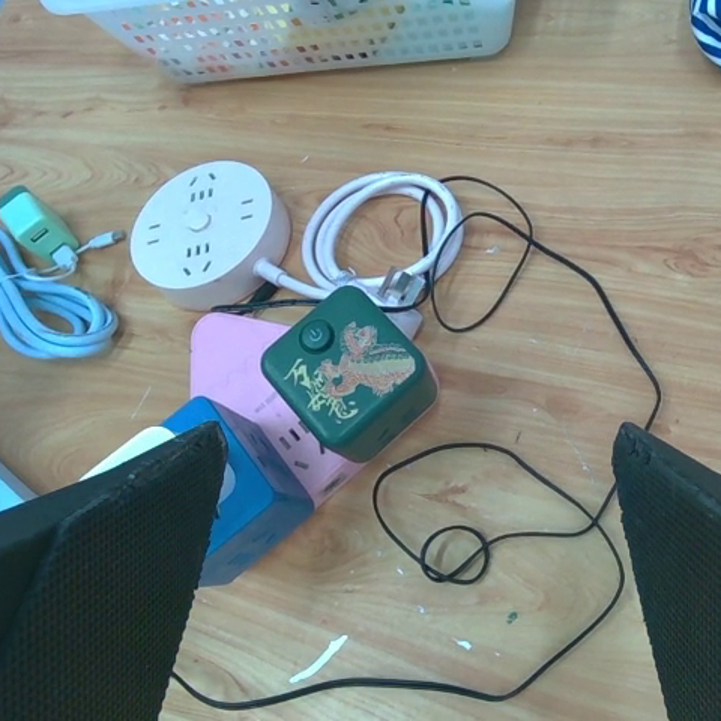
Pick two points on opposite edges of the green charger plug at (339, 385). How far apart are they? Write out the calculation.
Real span ~ 5.5 cm
Endpoints: (301, 419), (401, 332)
Apparent span = sqrt((401 - 301)**2 + (419 - 332)**2) = 133 px
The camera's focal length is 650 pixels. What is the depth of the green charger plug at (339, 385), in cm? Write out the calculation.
Depth = focal length * real span / apparent span = 650 * 5.5 / 133 = 26.9 cm
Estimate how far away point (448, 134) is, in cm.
43.9
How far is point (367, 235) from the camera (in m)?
0.417
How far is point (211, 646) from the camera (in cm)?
32.5
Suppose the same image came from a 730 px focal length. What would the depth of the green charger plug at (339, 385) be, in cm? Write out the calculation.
Depth = focal length * real span / apparent span = 730 * 5.5 / 133 = 30.2 cm
